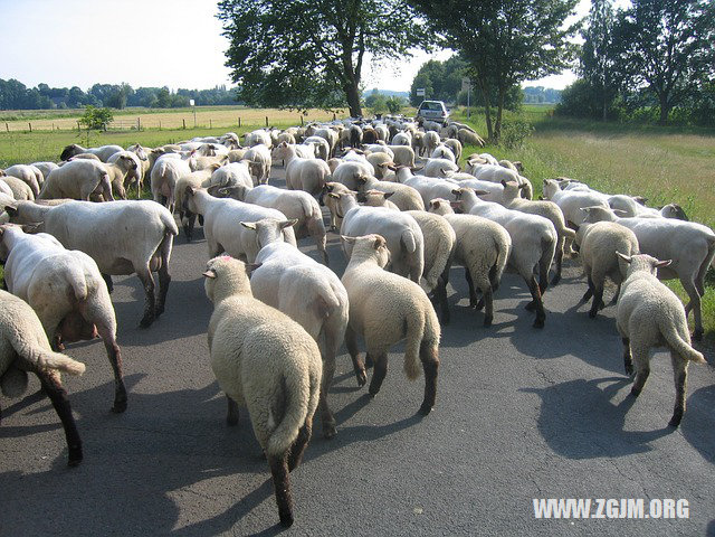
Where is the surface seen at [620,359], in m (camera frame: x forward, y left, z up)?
(6.36, -3.14, -1.09)

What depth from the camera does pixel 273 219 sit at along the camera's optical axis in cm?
675

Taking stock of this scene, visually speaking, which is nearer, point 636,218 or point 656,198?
point 636,218

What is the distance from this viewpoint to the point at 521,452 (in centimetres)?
457

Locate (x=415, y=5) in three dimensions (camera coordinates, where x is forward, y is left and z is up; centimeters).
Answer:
(3180, -343, 1569)

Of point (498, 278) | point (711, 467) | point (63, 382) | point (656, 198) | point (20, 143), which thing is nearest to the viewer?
point (711, 467)

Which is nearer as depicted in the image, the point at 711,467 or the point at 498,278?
the point at 711,467

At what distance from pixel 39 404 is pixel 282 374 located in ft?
10.3

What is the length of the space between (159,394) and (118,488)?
57.1 inches

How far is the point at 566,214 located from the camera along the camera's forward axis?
9.88 metres

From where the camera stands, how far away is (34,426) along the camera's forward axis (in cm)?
483

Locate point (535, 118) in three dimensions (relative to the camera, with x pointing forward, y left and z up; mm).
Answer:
(52844, -17657, 14890)

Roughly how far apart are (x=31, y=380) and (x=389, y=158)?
33.7ft

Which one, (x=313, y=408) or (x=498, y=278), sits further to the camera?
(x=498, y=278)

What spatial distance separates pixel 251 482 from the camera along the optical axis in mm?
4102

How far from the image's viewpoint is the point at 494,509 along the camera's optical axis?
3.87 m

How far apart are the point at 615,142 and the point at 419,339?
32.8 meters

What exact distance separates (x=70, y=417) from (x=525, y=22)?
3105 cm

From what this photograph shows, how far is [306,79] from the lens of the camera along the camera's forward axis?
122 feet

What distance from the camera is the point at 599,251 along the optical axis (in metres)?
7.19

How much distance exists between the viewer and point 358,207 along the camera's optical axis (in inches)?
318

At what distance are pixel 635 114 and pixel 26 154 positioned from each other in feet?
179

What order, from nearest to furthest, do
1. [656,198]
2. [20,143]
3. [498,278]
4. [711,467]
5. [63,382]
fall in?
[711,467] < [63,382] < [498,278] < [656,198] < [20,143]
